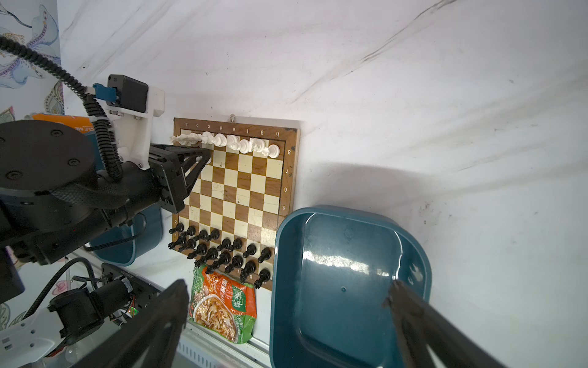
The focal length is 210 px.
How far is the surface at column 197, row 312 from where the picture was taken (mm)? Estimated at 394 mm.
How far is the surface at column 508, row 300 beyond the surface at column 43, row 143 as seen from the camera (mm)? Depth difference is 75 mm.
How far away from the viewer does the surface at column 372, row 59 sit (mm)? It's 251 mm away.
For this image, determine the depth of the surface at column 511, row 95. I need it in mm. Around 206 mm.
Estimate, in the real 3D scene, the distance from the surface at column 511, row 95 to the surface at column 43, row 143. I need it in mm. Close to 409 mm.
